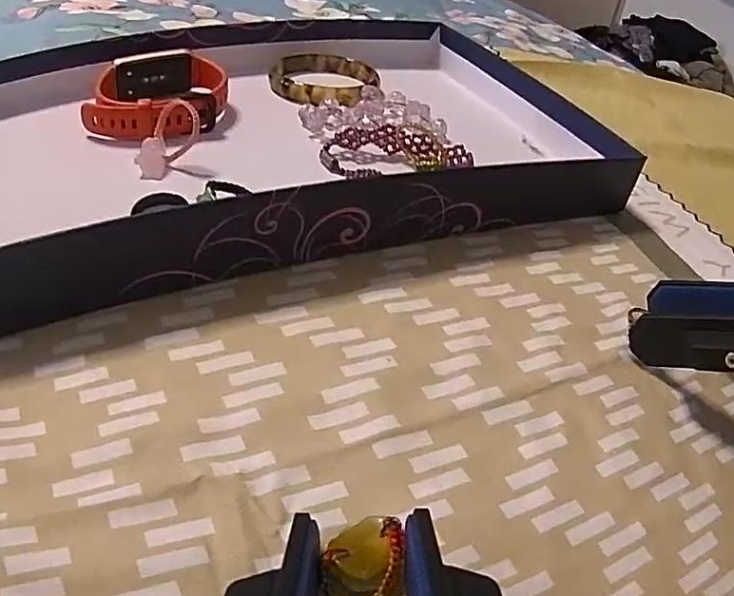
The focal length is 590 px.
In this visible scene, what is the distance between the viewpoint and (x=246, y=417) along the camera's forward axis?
0.15 meters

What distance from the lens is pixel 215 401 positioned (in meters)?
0.15

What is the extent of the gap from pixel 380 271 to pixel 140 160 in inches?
4.36

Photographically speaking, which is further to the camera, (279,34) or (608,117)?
(608,117)

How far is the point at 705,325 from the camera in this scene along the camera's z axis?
0.17 metres

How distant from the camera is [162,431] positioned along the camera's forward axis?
141mm

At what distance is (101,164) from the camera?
229 mm

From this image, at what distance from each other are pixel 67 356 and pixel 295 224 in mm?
81

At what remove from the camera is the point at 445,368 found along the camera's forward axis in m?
0.17

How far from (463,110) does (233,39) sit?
13.8 cm

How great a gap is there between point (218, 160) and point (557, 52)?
754 mm

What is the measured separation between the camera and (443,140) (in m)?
0.28

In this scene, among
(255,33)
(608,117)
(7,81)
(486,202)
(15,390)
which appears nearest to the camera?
(15,390)

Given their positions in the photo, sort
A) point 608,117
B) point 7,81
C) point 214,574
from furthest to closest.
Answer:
1. point 608,117
2. point 7,81
3. point 214,574

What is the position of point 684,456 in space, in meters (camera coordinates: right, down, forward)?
(0.100, 0.047, 0.160)

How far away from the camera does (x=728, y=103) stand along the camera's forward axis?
51.2 cm

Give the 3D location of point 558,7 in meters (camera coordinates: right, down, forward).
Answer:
(0.757, -1.191, 2.061)

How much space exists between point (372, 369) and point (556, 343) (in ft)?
0.22

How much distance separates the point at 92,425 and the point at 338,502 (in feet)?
0.22

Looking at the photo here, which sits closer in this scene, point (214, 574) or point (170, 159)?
point (214, 574)

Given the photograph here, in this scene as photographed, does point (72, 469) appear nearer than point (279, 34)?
Yes

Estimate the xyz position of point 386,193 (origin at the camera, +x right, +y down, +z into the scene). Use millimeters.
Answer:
(6, -35, 193)

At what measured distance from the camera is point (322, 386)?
160mm
